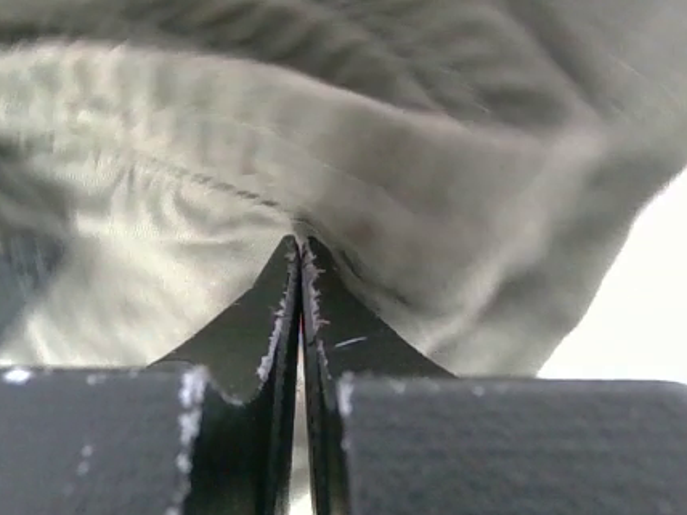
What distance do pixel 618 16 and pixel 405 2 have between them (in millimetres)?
53

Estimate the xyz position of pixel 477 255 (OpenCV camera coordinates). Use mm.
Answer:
(36, -1, 171)

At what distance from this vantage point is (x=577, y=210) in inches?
6.61

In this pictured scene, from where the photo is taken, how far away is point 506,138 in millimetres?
163

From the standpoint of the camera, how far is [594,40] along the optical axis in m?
0.15

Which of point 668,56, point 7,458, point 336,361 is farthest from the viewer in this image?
point 668,56

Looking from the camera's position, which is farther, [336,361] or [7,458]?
[336,361]

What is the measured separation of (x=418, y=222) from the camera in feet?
0.56

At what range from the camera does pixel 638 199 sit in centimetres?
16.6

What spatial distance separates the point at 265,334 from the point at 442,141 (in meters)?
0.09

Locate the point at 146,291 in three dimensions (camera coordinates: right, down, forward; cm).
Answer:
(-5.9, 1.0, 18.3)

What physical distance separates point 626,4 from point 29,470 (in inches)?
6.54

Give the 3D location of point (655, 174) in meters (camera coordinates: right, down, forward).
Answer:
(0.080, -0.022, 0.162)

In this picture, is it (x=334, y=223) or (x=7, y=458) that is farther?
(x=334, y=223)

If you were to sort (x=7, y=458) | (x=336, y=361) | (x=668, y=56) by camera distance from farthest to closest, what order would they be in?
(x=668, y=56) > (x=336, y=361) > (x=7, y=458)

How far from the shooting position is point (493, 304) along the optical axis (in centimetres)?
17.7

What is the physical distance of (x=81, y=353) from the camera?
185mm

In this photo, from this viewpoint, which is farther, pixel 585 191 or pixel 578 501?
pixel 585 191

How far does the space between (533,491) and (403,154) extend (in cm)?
14.1

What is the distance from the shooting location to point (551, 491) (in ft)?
0.10

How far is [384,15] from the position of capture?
6.36 inches

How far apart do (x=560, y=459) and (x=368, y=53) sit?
0.485 ft

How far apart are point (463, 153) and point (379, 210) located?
0.089ft
